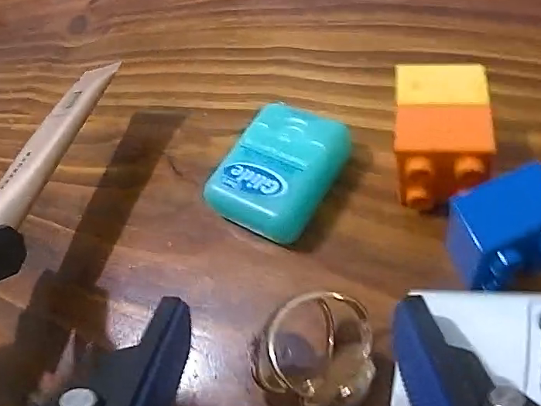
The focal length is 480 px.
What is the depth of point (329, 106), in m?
0.20
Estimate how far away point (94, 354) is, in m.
0.16
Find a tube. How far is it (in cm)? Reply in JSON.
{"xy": [45, 153], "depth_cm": 17.5}
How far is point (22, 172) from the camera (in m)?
0.17
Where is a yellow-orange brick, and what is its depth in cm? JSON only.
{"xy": [441, 138], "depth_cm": 14.0}
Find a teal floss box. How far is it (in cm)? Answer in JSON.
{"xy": [275, 171], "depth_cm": 16.6}
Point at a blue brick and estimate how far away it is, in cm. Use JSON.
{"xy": [508, 223], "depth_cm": 11.9}
